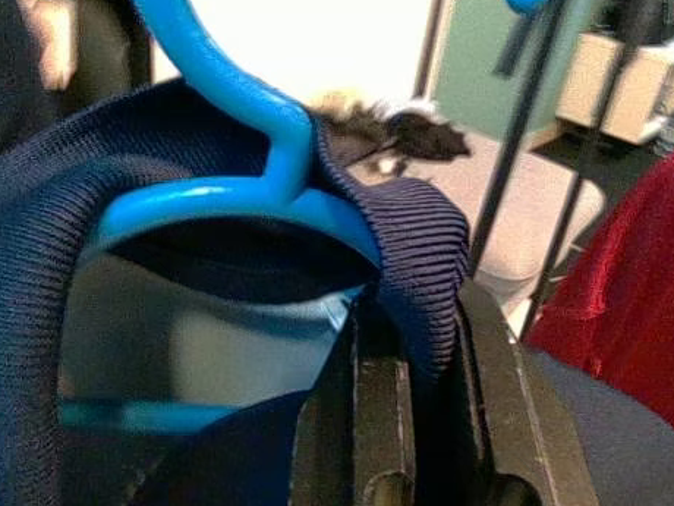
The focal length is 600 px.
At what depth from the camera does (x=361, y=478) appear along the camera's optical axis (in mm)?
64

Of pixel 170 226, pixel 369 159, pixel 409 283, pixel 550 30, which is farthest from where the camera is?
pixel 369 159

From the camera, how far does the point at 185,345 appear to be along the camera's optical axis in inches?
5.48

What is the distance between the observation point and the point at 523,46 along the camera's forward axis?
0.512 m

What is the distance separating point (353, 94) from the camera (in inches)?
48.36

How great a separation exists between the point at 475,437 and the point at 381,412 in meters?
0.011

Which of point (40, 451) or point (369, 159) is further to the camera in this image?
point (369, 159)

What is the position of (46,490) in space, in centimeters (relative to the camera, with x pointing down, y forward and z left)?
(3.4, 8.9, 4.2)

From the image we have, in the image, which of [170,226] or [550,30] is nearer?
[170,226]

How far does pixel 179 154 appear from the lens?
97mm

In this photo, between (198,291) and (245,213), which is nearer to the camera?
(245,213)

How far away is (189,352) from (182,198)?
5.9cm

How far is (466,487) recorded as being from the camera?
0.070m

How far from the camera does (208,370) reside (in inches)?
5.54

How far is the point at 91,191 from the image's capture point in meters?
0.090

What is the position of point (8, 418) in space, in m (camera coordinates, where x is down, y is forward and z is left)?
(0.023, 0.086, 0.046)

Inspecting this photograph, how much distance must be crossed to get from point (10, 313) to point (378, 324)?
0.051 meters

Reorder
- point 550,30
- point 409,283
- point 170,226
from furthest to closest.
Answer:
point 550,30 > point 170,226 > point 409,283

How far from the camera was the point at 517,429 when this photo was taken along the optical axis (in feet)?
0.227

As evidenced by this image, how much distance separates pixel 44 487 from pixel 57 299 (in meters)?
0.027

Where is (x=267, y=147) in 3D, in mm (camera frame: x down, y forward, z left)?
(-17, 94, 11)

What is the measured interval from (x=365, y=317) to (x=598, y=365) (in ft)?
1.722

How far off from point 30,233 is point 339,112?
3.838 ft
